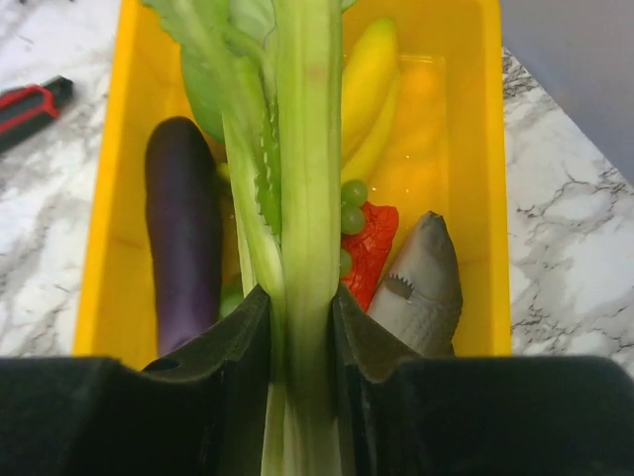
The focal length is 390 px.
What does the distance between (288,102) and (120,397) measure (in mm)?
88

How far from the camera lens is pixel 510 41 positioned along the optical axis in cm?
33.6

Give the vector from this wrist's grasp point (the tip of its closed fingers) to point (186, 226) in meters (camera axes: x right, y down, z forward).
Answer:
(-0.074, -0.028, 0.084)

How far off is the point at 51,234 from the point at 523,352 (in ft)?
1.169

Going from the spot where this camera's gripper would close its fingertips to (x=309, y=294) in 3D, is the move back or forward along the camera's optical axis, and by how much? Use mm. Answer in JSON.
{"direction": "back", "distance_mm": 32}

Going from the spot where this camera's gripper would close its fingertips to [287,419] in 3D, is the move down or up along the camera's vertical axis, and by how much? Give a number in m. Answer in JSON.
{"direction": "down", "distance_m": 0.038}

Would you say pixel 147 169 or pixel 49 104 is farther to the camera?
pixel 49 104

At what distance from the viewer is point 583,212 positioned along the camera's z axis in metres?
0.303

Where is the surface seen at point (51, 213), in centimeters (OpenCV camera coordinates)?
(-19.7, -1.9, 28.2)

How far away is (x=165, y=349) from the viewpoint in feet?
0.713

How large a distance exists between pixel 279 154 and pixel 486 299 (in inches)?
6.85

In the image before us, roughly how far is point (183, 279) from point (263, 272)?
0.393ft

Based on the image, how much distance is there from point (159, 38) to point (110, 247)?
15.2 centimetres

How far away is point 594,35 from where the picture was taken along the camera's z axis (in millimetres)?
289

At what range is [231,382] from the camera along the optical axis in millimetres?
72

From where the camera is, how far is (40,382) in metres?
0.033

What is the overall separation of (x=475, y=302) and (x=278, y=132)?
184 millimetres

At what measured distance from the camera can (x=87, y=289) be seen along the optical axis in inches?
8.50

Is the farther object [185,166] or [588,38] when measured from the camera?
[588,38]

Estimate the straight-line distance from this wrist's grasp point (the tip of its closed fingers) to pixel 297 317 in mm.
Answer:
32

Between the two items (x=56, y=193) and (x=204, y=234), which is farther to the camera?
(x=56, y=193)

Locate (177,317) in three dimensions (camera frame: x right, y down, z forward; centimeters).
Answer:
(-8.0, 4.4, 21.9)

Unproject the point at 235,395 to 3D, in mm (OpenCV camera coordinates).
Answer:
(-16, 30, 75)

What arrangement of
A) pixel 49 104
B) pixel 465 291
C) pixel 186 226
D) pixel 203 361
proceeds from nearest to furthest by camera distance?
1. pixel 203 361
2. pixel 186 226
3. pixel 465 291
4. pixel 49 104

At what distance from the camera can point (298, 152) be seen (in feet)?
0.361

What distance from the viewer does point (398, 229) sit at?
287 mm

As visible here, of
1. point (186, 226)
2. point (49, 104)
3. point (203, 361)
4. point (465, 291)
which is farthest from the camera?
point (49, 104)
